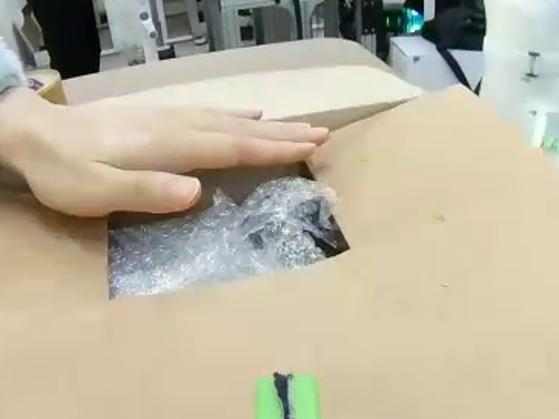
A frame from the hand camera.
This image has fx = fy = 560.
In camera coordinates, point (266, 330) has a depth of 18 centimeters.
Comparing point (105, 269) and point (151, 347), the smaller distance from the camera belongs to point (151, 347).
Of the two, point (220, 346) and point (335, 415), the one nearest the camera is point (335, 415).
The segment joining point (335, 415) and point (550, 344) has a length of 8 centimeters.
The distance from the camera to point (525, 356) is 17 centimeters.
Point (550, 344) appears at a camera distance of 17 centimeters.
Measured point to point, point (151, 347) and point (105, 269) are 6 centimeters apart.
